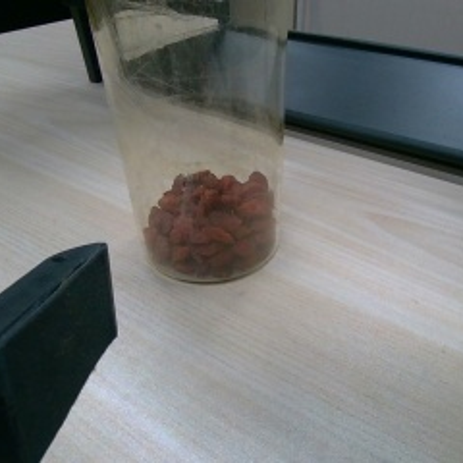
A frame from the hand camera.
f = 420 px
Give your best guess for how wide the red crumbly content at (209, 234) is.
[1] 8.2 centimeters
[2] 5.2 centimeters
[3] 13.1 centimeters
Answer: [2] 5.2 centimeters
I'm wondering how far the jar at (191, 53) is from the red crumbly content at (209, 234).
[1] 3.2 centimeters
[2] 6.7 centimeters
Answer: [2] 6.7 centimeters
Give the depth of the jar at (191, 53) relative to the camera.
[1] 12.7 centimeters
[2] 27.8 centimeters
Answer: [1] 12.7 centimeters
